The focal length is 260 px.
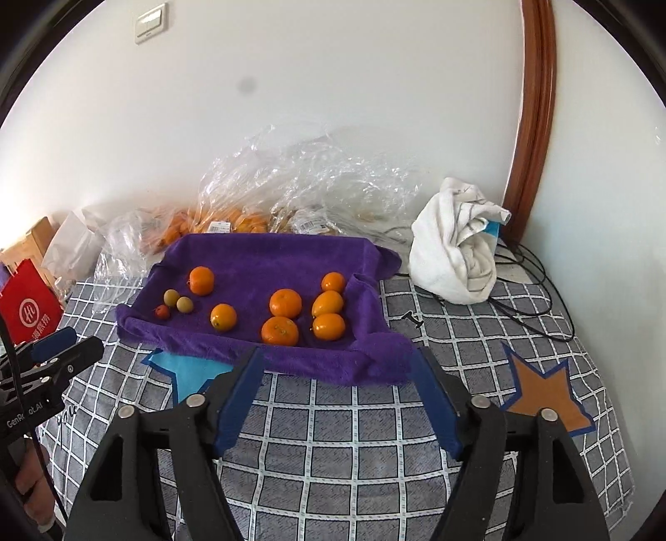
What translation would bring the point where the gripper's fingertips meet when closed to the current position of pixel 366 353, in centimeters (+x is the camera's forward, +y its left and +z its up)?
(11.1, -2.7, -3.0)

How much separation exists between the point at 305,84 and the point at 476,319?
48.2 centimetres

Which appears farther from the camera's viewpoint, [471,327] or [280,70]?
[280,70]

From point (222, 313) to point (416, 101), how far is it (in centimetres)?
48.6

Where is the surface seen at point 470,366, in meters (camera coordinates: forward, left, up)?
(0.257, -0.153, -0.096)

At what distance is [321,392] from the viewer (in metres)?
0.248

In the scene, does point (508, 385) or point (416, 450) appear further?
point (508, 385)

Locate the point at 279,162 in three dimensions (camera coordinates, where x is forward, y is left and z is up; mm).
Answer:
(428, 107, 223)

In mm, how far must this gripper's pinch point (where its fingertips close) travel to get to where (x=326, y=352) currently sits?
119

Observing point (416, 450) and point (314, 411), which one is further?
point (314, 411)

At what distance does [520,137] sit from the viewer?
38.3 centimetres

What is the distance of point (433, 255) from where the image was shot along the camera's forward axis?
323mm

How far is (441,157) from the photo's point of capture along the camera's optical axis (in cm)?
45.0

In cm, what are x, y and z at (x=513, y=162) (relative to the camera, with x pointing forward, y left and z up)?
(43.4, -39.8, 27.5)

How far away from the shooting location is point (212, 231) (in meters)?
0.441

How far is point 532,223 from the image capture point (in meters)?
0.449

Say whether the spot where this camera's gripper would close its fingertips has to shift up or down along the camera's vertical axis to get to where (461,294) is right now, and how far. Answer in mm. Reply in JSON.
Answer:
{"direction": "up", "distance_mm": 23}

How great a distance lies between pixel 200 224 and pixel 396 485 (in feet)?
1.693

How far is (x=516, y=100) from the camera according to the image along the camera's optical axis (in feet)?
1.110

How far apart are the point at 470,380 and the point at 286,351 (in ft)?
0.667

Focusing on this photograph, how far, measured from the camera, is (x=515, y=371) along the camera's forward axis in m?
0.243

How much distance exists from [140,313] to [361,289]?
312mm

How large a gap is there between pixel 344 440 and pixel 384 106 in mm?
515

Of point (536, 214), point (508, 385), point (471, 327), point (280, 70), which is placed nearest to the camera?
point (508, 385)

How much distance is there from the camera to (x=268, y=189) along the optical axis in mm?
453

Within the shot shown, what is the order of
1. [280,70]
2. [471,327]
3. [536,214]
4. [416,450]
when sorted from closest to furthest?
[416,450]
[471,327]
[280,70]
[536,214]

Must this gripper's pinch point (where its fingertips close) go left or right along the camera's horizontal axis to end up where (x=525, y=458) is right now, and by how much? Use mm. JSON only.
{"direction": "right", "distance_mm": 61}
